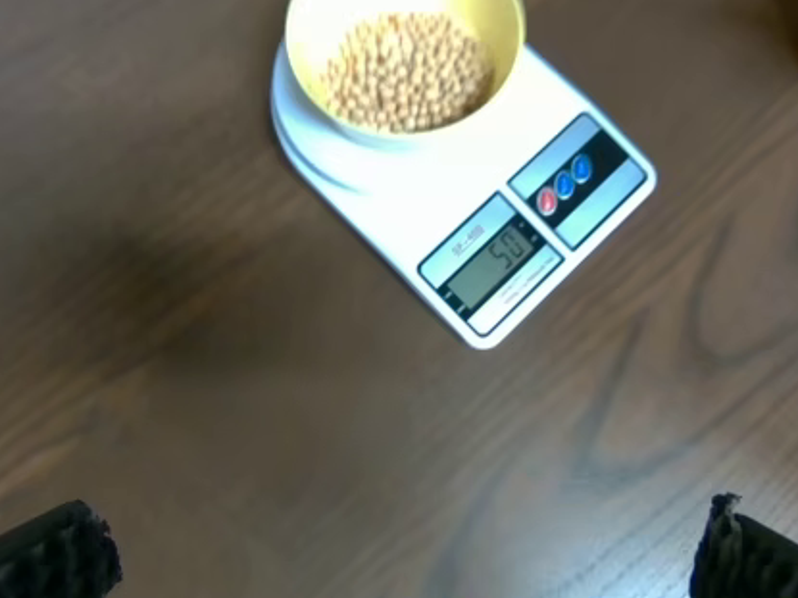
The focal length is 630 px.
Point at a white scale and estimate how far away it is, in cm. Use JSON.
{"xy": [487, 210], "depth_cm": 35.8}
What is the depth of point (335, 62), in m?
0.347
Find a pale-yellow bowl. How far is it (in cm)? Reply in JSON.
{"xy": [477, 10], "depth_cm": 34.1}
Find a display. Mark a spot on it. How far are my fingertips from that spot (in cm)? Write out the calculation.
Where the fingertips would meet: pixel (402, 548), depth ≈ 9.5 cm
Display: pixel (504, 252), depth ≈ 35.7 cm
Forward = object depth - fingertip depth = 35.7 - 9.5 = 26.2 cm
Right of the fingertips ≈ 5.6 cm
Down from the fingertips ≈ -7.6 cm
Straight-line distance = √(forward² + right² + down²) = √(26.2² + 5.6² + (-7.6)²) = 27.8 cm
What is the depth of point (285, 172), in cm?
38.9
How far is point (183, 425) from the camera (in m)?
0.358
